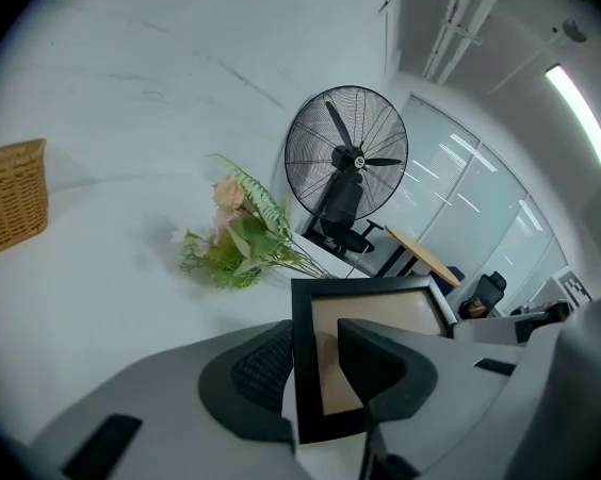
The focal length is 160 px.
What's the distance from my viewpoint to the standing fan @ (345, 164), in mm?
803 millimetres.

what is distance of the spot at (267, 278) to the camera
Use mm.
219 millimetres.

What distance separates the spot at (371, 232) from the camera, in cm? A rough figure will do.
197 centimetres.

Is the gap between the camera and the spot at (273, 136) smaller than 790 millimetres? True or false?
True.

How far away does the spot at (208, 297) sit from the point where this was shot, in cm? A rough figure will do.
16 centimetres.

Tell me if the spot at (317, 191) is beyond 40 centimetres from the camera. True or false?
True.

